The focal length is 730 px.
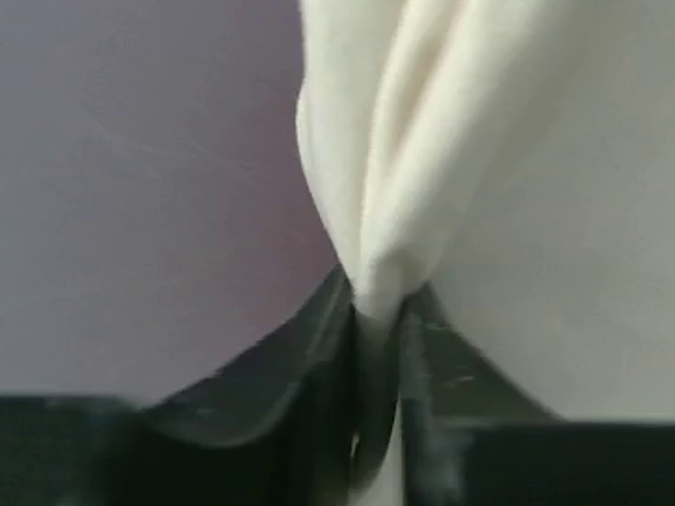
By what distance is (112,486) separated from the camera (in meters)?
0.05

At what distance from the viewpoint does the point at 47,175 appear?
26.7 centimetres

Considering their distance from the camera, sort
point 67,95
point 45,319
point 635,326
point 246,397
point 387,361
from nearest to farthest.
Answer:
point 246,397
point 387,361
point 635,326
point 67,95
point 45,319

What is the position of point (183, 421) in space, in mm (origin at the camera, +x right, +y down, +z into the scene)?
(-15, 16, 75)

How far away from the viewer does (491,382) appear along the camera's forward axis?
0.287 ft

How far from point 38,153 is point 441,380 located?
215 millimetres

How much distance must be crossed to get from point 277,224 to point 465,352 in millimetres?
233

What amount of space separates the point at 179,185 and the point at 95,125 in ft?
0.13

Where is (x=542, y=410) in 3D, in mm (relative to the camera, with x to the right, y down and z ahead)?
(23, 17, 80)

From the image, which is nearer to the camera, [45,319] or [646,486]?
[646,486]

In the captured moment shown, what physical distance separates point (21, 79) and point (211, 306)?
120 millimetres

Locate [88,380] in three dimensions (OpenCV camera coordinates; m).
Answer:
(-0.098, 0.050, 0.305)

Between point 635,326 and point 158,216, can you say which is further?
point 158,216

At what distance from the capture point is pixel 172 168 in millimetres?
290

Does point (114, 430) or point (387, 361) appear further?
point (387, 361)

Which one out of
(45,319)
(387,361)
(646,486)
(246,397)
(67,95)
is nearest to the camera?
(646,486)

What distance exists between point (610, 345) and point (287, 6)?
0.19 metres

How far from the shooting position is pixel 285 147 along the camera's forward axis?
0.31m

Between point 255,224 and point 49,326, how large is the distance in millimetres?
89

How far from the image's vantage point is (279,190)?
32.0 cm

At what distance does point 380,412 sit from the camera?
12.2 cm

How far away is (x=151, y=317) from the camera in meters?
0.31

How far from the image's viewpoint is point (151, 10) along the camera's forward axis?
263 mm
